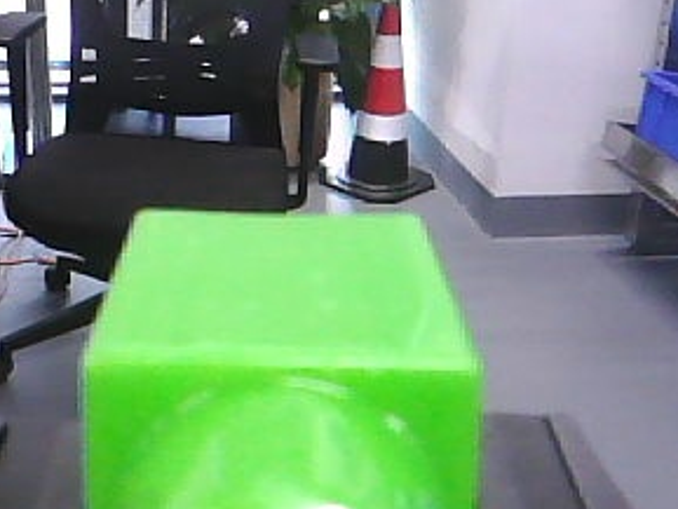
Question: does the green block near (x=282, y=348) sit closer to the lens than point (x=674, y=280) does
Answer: yes

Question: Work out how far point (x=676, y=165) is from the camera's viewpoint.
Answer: It's 235.2 cm away.

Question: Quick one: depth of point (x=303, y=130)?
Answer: Estimated at 206.0 cm.

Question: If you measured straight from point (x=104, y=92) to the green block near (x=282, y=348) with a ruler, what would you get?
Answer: About 215.6 cm.

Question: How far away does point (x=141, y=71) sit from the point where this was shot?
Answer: 217.2 cm from the camera.

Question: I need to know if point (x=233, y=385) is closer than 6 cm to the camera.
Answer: no

